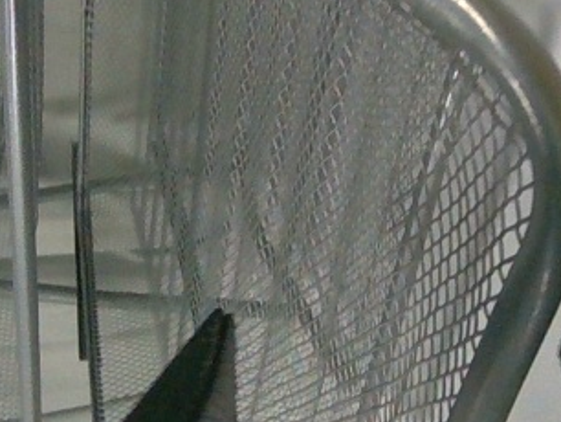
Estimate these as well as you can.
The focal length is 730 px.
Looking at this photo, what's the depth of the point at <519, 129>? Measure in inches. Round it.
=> Roughly 3 inches.
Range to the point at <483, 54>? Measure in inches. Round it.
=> Roughly 3 inches.
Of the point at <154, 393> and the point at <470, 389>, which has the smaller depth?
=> The point at <154, 393>.
